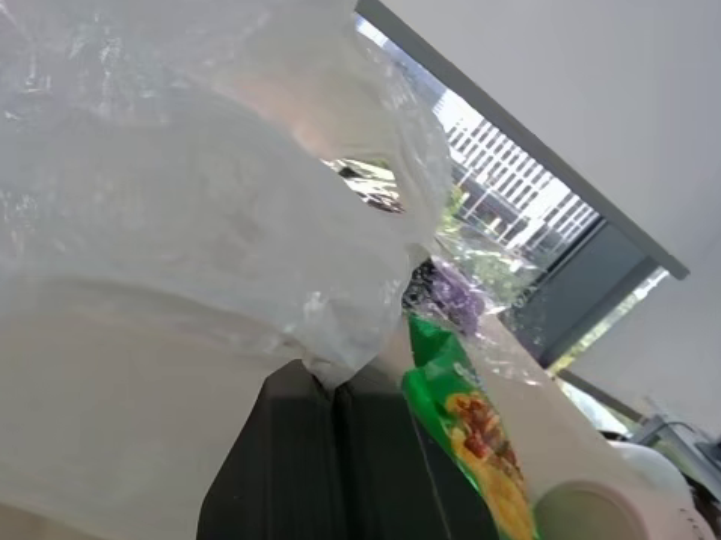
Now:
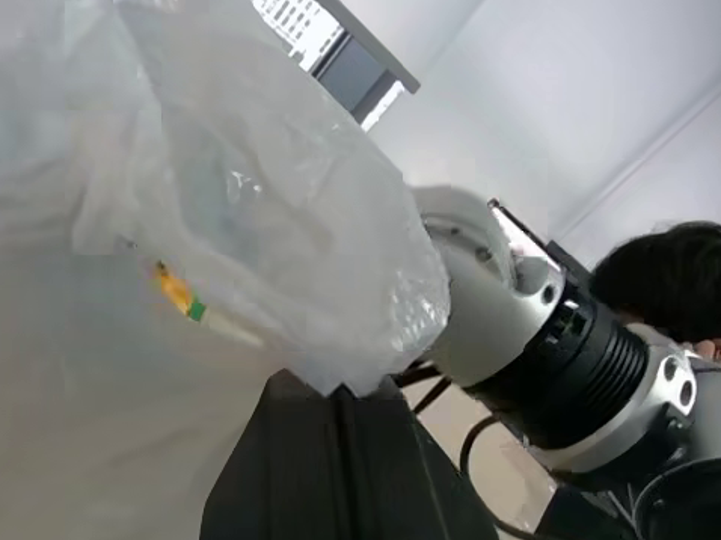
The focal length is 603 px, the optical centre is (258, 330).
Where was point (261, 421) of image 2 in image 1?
on the gripper
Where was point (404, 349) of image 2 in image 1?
moved
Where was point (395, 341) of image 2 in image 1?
moved
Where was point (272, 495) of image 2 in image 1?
on the gripper
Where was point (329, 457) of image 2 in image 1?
on the gripper
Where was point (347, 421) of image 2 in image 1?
on the gripper
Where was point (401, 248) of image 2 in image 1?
moved
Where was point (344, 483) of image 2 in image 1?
on the gripper
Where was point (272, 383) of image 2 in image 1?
on the gripper
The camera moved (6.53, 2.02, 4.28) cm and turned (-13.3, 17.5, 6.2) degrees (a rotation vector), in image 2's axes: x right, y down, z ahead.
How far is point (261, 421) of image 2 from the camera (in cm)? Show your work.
Match in image 1: it moves with the camera, so can't triangulate
Estimated depth: about 7.2 cm
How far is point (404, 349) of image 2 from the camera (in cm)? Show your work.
Match in image 1: it moved, so can't triangulate
Estimated depth: about 7.9 cm
